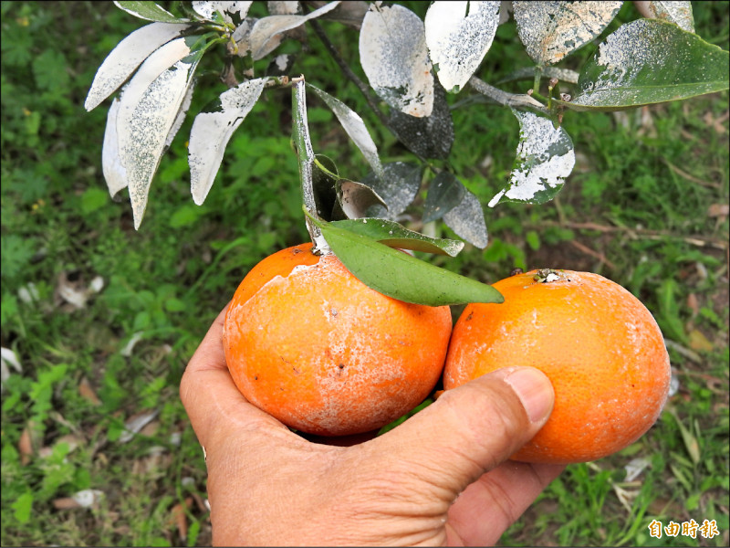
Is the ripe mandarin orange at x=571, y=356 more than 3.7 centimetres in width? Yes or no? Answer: yes
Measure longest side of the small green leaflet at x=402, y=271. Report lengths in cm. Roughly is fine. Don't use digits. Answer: seven centimetres
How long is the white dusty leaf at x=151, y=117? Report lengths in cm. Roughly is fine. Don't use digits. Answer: six centimetres
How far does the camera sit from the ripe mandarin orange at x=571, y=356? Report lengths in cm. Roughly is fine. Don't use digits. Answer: thirty-two centimetres
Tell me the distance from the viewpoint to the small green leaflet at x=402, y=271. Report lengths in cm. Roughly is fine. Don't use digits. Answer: thirty-one centimetres
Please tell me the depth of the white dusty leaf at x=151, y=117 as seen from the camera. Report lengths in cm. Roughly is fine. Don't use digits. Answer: thirty-two centimetres
